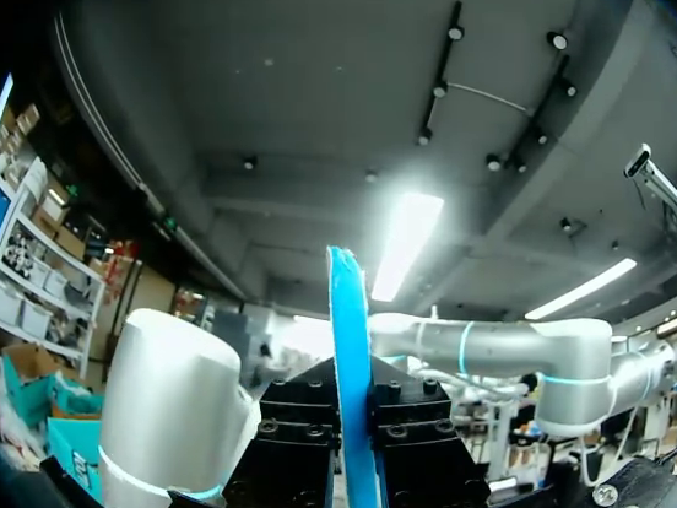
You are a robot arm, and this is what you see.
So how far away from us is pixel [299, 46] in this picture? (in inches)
It's roughly 60.8 in from the lens.
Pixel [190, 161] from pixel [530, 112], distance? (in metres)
approx 3.629 m
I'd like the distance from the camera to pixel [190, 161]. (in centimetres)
Approximately 273.7 cm.
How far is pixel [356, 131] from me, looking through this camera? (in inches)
Roughly 87.6 in from the viewpoint.
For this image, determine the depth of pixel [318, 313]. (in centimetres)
The depth is 482.6 cm.
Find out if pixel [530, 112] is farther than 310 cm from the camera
no
